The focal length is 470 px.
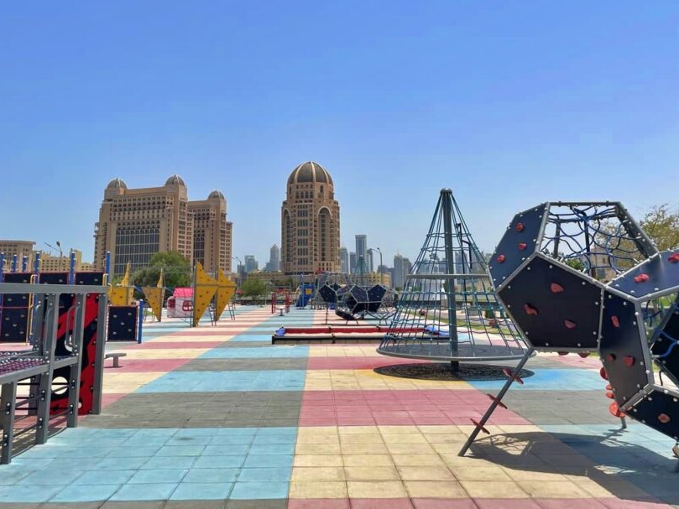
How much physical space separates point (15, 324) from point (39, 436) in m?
6.60

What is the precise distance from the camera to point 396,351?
503 inches

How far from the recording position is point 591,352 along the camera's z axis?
6.46 meters

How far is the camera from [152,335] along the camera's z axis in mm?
24230

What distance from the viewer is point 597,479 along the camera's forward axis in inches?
225

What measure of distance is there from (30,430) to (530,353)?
7881 mm

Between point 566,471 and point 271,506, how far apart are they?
3648 millimetres

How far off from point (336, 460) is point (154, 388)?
20.9 feet

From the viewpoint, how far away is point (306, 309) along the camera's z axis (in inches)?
2412

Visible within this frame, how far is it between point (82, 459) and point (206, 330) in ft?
71.7

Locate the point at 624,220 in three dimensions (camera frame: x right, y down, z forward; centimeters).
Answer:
(434, -51, 754)

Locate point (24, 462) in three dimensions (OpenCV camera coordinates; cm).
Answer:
(-407, 270, 590)

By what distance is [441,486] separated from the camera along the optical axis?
5350 millimetres

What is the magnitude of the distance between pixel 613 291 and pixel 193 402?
25.2ft

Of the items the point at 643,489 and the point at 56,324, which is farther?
the point at 56,324

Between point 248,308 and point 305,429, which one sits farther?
point 248,308

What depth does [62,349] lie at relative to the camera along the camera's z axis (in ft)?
27.1

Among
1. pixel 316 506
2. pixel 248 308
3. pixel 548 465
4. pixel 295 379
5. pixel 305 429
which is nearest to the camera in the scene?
pixel 316 506

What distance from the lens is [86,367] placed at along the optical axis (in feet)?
27.9

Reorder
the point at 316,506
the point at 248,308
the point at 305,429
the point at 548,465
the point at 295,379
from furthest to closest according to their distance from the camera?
the point at 248,308
the point at 295,379
the point at 305,429
the point at 548,465
the point at 316,506

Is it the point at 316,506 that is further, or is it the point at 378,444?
the point at 378,444

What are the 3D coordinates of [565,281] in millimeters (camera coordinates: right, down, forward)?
(2904, 351, 6312)

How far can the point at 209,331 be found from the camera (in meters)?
26.8
